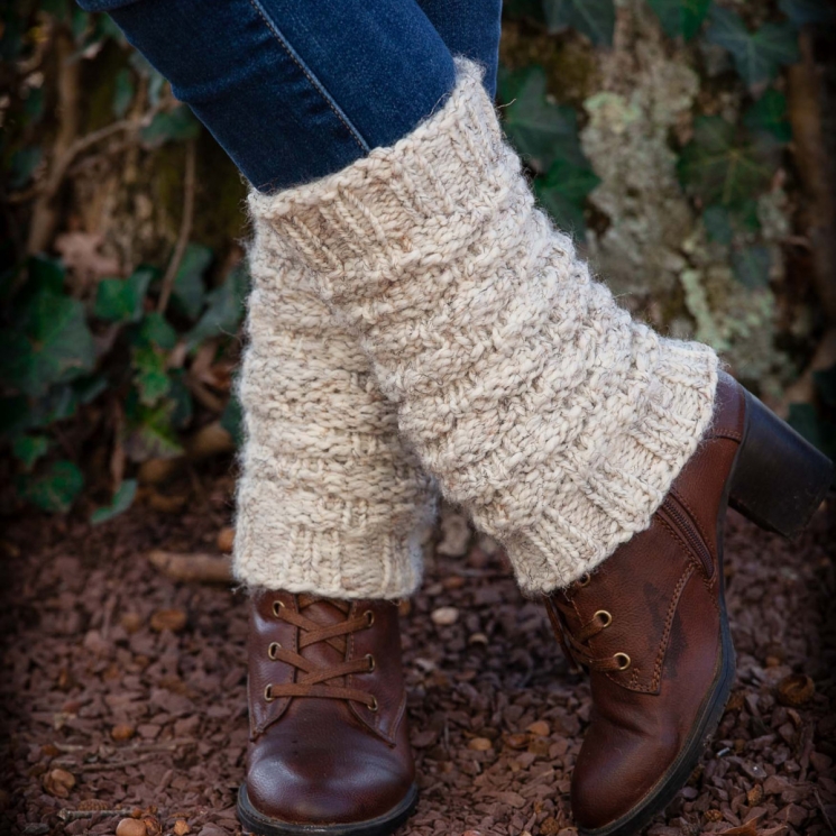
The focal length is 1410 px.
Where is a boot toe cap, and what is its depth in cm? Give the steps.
Position in the image: (327, 787)
Edge pixels: (247, 788), (412, 783)
Apparent span = √((412 - 247)² + (788 - 783)²) = 165 px
Actual span ≈ 8.8 cm
Distance from the camera = focal length · actual span / apparent span = 1410 · 8.8 / 165 = 75.2 cm
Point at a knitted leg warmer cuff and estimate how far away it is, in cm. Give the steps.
Position in the image: (497, 339)
Edge pixels: (363, 159), (636, 527)
Apparent span = √((636 - 363)² + (527 - 159)²) = 458 px
Actual span ≈ 22.8 cm
Distance from the camera = focal length · actual span / apparent span = 1410 · 22.8 / 458 = 70.2 cm
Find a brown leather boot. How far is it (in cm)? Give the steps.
Position in the image: (325, 720)
Edge pixels: (321, 599), (330, 835)
Apparent span = √((330 - 321)² + (835 - 599)²) = 236 px
Actual span ≈ 13.1 cm
Distance from the camera = focal length · actual span / apparent span = 1410 · 13.1 / 236 = 78.3 cm
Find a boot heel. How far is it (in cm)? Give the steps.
Position in the image: (777, 474)
Edge pixels: (750, 393), (793, 536)
Apparent span = √((793 - 750)² + (536 - 393)²) = 149 px
Actual span ≈ 8.5 cm
Distance from the camera = focal length · actual span / apparent span = 1410 · 8.5 / 149 = 80.4 cm
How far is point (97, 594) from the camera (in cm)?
103.9
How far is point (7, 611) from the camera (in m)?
1.034
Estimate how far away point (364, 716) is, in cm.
78.1
